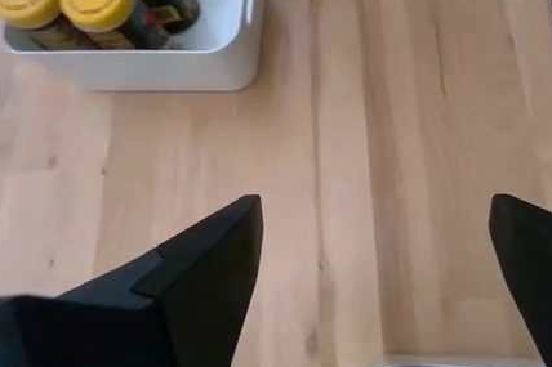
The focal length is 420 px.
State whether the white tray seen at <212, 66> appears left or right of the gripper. left
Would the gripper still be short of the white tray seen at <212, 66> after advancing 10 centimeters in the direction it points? yes
